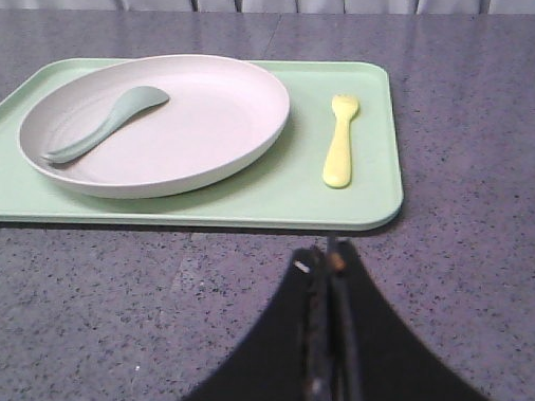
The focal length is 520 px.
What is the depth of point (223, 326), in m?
0.302
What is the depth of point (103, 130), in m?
0.468
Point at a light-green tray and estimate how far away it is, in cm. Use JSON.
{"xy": [281, 193], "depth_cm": 40.1}
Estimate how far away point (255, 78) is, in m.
0.523
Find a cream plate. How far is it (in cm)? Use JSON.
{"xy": [225, 113], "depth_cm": 50.4}
